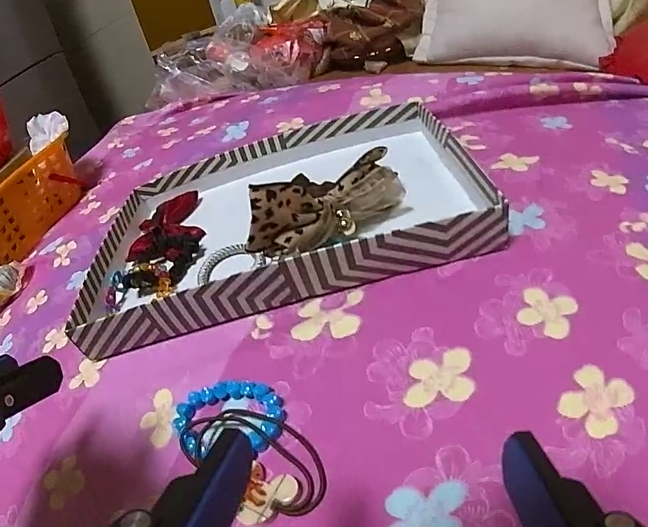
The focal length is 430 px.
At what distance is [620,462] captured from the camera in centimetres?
14.3

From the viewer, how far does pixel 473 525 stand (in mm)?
146

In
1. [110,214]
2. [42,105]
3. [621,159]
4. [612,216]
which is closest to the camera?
[612,216]

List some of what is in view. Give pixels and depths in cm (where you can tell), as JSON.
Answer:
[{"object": "bedspread", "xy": [602, 336], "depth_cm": 19.7}, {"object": "striped box", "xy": [295, 273], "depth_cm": 26.7}, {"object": "small cartoon charm", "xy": [281, 486], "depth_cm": 18.1}, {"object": "blue beaded bracelet", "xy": [229, 392]}]

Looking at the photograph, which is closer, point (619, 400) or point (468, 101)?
point (619, 400)

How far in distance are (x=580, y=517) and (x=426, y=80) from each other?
595mm

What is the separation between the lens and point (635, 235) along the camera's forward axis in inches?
9.75

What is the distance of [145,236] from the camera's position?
1.286 feet

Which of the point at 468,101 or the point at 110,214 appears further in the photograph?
the point at 110,214

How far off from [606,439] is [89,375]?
349mm

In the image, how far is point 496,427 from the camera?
0.179m

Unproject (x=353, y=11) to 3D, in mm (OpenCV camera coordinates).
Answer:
(48, -556, 820)

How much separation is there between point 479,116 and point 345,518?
43.4 cm

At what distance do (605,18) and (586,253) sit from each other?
724 mm

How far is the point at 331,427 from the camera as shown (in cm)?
20.6

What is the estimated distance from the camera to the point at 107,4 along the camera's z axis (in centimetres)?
129.1

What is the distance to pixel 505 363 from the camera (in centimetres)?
20.5

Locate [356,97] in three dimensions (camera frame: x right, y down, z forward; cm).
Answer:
(4.1, -23.8, 57.7)
